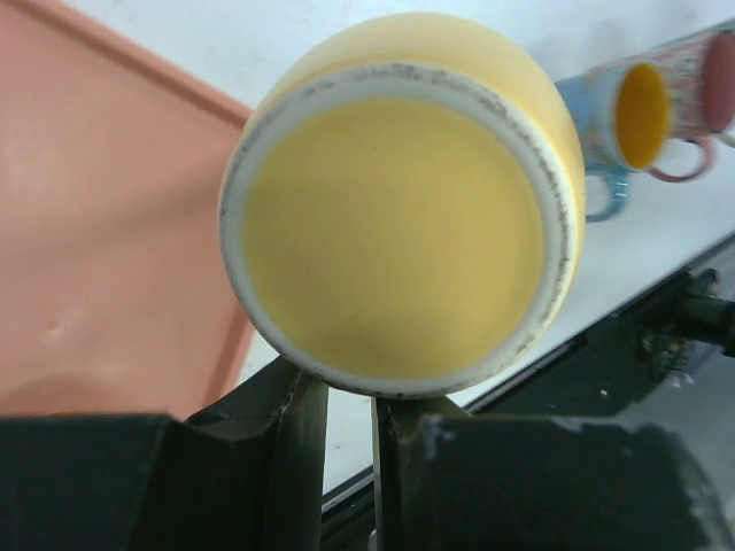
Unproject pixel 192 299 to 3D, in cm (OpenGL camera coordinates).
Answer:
(-11.7, -1.2, -30.6)

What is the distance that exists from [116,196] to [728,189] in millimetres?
791

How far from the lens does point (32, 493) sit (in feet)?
0.101

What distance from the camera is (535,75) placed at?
0.076 meters

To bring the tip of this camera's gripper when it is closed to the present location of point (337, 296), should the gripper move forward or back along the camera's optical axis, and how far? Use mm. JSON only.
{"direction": "back", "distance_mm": 70}

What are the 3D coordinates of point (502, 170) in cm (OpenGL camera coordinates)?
(2.0, 1.6, -6.7)

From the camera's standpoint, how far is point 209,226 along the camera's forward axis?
0.304m

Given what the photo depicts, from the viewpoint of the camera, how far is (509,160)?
66 millimetres

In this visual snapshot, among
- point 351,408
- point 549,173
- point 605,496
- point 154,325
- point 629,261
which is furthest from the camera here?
point 629,261

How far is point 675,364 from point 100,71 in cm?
77.2

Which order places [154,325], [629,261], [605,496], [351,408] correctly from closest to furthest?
[605,496] < [154,325] < [351,408] < [629,261]

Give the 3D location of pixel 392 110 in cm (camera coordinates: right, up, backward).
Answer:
(0.4, 2.5, -6.6)

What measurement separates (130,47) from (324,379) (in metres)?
0.252

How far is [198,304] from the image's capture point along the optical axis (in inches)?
12.14

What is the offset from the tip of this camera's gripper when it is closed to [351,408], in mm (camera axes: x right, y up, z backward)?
(-7, -96, -251)

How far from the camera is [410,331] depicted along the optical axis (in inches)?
3.10

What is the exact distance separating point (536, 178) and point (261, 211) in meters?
0.044

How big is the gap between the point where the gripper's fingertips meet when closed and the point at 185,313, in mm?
195

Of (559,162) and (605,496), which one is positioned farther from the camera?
(559,162)

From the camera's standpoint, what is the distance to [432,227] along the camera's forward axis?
0.235 ft

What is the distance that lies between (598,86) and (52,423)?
0.407 m

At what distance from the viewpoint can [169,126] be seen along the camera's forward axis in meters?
0.283

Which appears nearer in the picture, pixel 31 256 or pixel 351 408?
pixel 31 256

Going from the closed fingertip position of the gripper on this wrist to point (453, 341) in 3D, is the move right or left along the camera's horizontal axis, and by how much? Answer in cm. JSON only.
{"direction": "right", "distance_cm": 2.0}

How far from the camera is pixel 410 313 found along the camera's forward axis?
0.255ft

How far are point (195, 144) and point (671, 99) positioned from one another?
405mm

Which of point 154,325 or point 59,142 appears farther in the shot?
point 154,325
